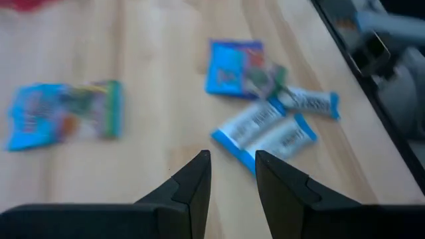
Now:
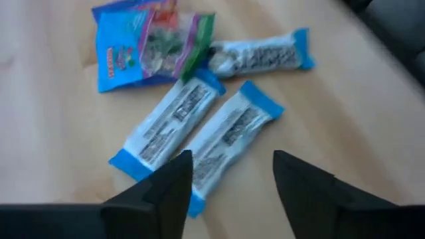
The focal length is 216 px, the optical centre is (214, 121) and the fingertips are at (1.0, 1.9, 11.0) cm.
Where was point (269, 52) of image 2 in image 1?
[314, 101]
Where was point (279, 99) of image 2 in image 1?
[315, 131]
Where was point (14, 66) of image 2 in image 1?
[153, 60]
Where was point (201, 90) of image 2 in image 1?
[272, 110]
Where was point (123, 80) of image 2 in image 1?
[227, 90]
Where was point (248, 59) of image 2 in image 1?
[301, 101]
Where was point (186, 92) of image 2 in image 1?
[262, 109]
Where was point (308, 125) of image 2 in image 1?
[330, 152]
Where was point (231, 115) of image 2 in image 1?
[288, 130]
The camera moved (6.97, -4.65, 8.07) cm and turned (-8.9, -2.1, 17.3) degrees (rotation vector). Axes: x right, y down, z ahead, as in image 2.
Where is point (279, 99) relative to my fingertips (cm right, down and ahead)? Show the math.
Match in image 1: (315, 131)
Lens distortion: small
With the camera's turn undone = (315, 131) rotated by (8.9, 2.1, -17.3) degrees = (320, 65)
Disparity in x = 320 - 279 = 41 px
Pixels from centre = 320 - 214 = 106 px
Depth = (focal length · move right - pixels from centre · move ahead) / disparity = (216 · 6.97 - 106 · 8.07) / 41 = (1505.52 - 855.42) / 41 = 650.1 / 41 = 15.9 cm
Right of the camera = (x - centre x) · depth / focal length = (279 - 214) · 15.9 / 216 = 4.8 cm
Down from the camera = (y - centre y) · depth / focal length = (99 - 121) · 15.9 / 216 = -1.6 cm
Offset = (right, down, depth) - fingertips = (4.8, -1.6, 15.9) - (1.0, 1.9, 11.0) = (3.8, -3.5, 4.9) cm
Between the fingers? no
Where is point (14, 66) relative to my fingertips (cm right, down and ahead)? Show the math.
Match in image 1: (153, 60)
Lens distortion: small
With the camera's turn undone = (153, 60) rotated by (8.9, 2.1, -17.3) degrees = (137, 44)
Disparity in x = 137 - 14 = 123 px
Pixels from centre = 137 - 214 = -77 px
Depth = (focal length · move right - pixels from centre · move ahead) / disparity = (216 · 6.97 - (-77) · 8.07) / 123 = (1505.52 - (-621.39)) / 123 = 2126.91 / 123 = 17.3 cm
Right of the camera ≈ -16.2 cm
Down from the camera ≈ -4.5 cm
Offset = (right, down, depth) - fingertips = (-16.2, -4.5, 17.3) - (1.0, 1.9, 11.0) = (-17.2, -6.4, 6.3) cm
Between the fingers? no
